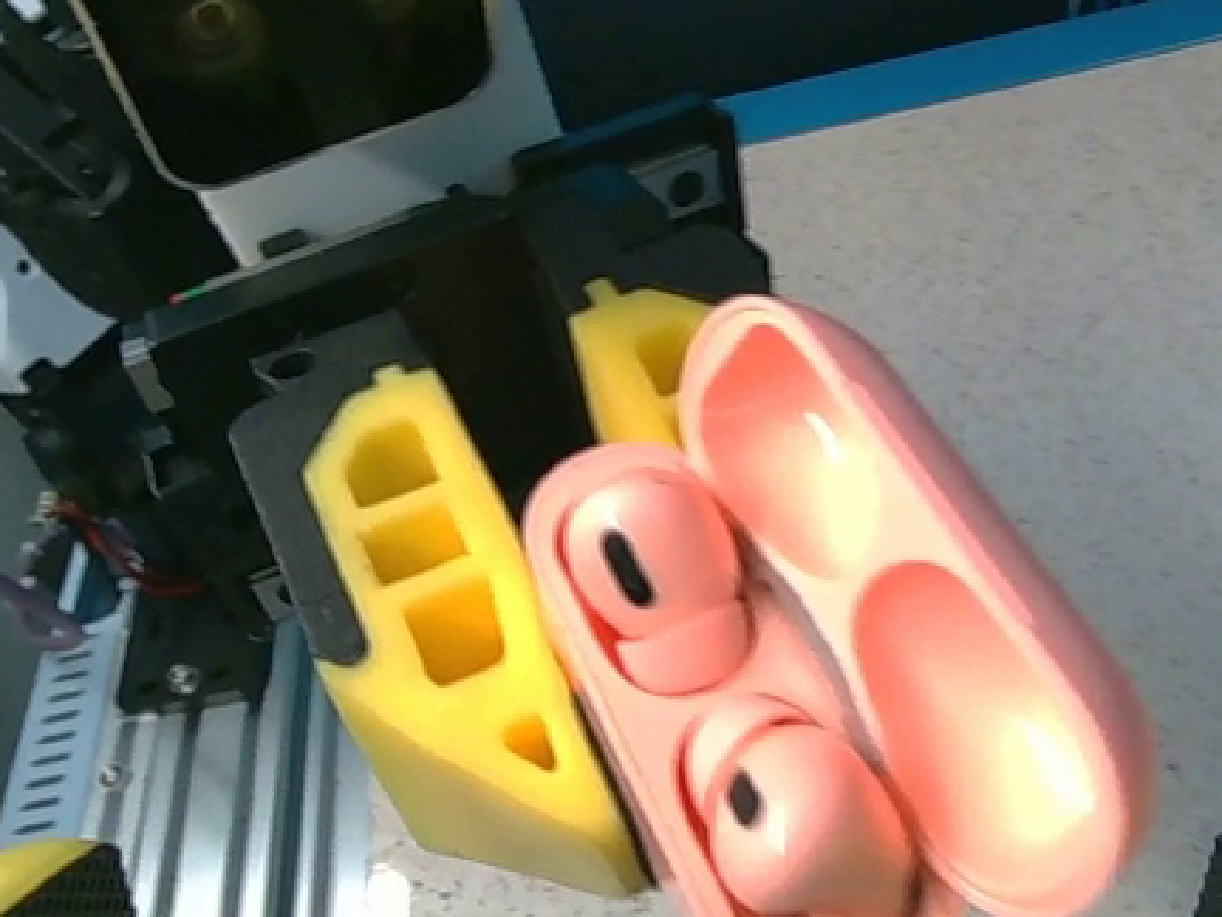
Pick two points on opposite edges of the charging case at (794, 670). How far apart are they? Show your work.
True size ≈ 4.1 cm
Opposite edges: (617, 778), (1017, 537)
Apparent size = √((1017 - 617)² + (778 - 537)²) = 467 px
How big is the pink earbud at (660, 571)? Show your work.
True size ≈ 2.1 cm
Opposite edges: (611, 483), (722, 680)
Apparent size = √((722 - 611)² + (680 - 483)²) = 226 px
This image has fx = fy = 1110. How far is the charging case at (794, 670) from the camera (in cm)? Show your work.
Distance from the camera = focal length · true size / apparent size = 1110 · 4.1 / 467 = 9.7 cm
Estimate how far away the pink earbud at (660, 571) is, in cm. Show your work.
Distance from the camera = focal length · true size / apparent size = 1110 · 2.1 / 226 = 10.3 cm
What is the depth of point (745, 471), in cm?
10.8
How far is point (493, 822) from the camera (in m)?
0.118
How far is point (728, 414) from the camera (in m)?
0.109
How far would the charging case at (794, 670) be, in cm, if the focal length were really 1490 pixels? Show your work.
Distance from the camera = focal length · true size / apparent size = 1490 · 4.1 / 467 = 13.1 cm
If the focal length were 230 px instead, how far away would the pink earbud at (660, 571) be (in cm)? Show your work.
Distance from the camera = focal length · true size / apparent size = 230 · 2.1 / 226 = 2.1 cm
